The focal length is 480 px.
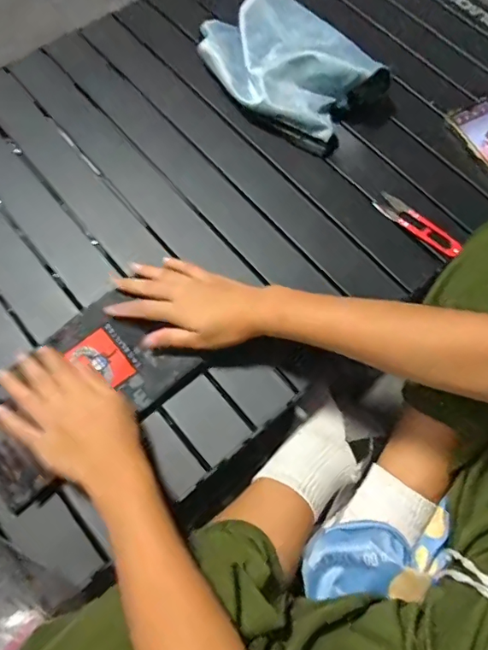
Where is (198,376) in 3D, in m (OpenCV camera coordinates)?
(-0.047, 0.053, 0.503)

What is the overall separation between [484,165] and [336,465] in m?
0.42

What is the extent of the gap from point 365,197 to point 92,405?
1.310 ft

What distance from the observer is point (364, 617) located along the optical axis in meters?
0.41

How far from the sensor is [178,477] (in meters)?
0.48

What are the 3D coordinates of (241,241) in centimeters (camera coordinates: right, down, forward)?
(-0.3, -9.8, 56.0)

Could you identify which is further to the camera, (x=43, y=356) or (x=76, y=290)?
(x=76, y=290)

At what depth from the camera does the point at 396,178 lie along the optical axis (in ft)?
1.96

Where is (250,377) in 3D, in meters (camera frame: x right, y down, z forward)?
(0.007, 0.055, 0.506)

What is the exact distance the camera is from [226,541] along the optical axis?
40.7cm

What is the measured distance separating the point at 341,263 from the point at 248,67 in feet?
0.96

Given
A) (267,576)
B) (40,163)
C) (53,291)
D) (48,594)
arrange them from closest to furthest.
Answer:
(267,576), (48,594), (53,291), (40,163)

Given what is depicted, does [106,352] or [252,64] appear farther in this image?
[252,64]

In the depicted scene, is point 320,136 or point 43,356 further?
point 320,136

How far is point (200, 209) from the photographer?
1.894 ft

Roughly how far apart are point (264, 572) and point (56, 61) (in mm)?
684

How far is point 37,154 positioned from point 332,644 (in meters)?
0.61

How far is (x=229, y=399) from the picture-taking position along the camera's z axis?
0.50 m

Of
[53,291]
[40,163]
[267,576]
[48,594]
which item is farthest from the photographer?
[40,163]

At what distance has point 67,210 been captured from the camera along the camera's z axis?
580mm

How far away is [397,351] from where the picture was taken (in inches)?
15.13

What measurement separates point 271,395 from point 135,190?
0.979 feet

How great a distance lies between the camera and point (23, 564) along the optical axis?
17.19 inches
